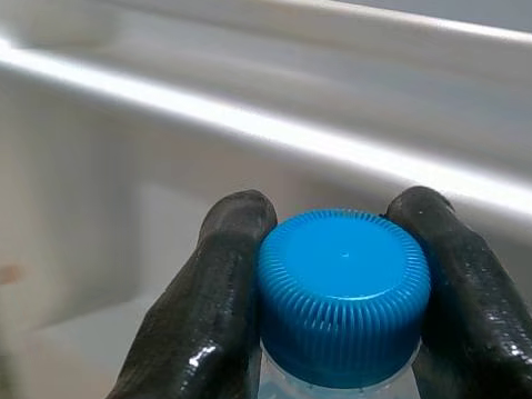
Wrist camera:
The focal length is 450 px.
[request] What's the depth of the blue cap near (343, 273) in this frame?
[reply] Around 71 mm
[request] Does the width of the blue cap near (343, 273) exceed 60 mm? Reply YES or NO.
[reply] NO
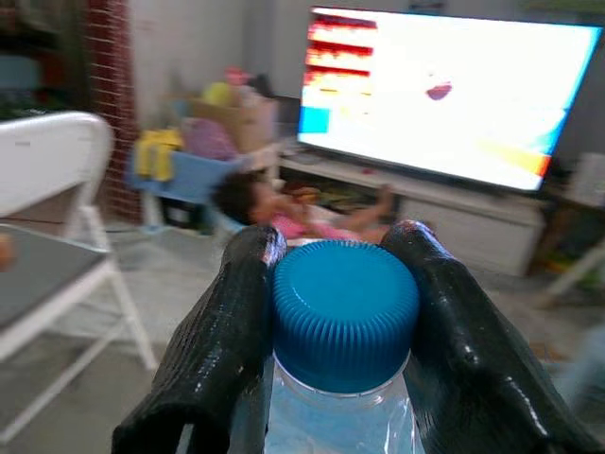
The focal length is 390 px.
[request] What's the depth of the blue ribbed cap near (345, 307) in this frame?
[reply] Around 70 mm
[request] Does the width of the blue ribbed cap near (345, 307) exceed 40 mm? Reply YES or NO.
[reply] NO
